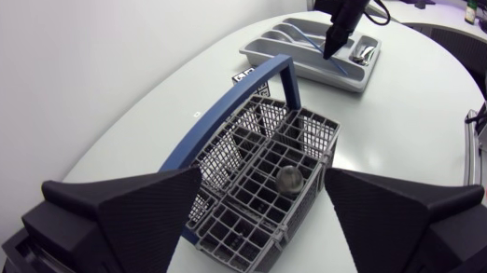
The metal utensil is approximately 29 mm in width.
The camera's distance to the metal utensil comes out to 199 mm.
